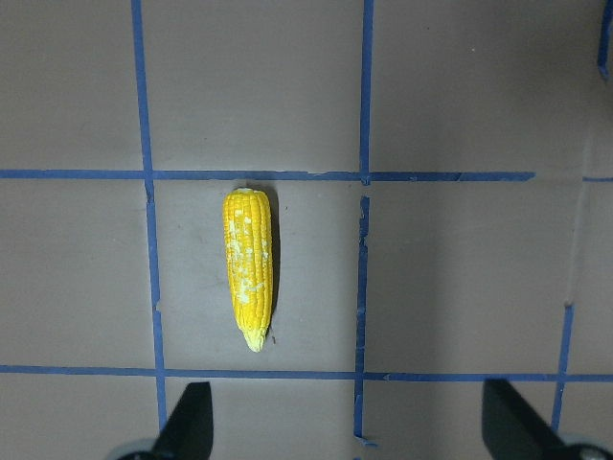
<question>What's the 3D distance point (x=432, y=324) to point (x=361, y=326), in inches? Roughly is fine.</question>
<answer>3 inches</answer>
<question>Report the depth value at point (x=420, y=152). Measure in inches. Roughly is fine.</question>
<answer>19 inches</answer>
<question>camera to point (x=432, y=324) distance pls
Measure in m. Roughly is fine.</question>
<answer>0.52 meters</answer>
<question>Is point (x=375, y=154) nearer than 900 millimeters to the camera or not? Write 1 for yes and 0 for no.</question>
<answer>1</answer>
